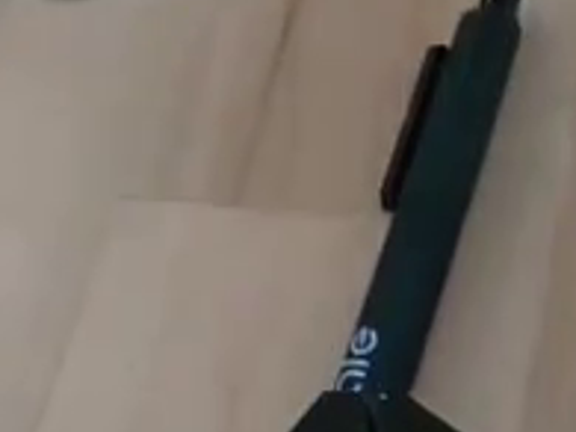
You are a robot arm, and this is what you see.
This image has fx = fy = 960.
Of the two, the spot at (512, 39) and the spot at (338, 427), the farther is the spot at (512, 39).
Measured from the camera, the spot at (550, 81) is 15 cm away.
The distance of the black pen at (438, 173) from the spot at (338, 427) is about 6 cm.
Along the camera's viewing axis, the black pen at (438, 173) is 14 cm out.
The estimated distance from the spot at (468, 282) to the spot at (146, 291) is 5 cm.
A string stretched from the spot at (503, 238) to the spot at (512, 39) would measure 3 cm.
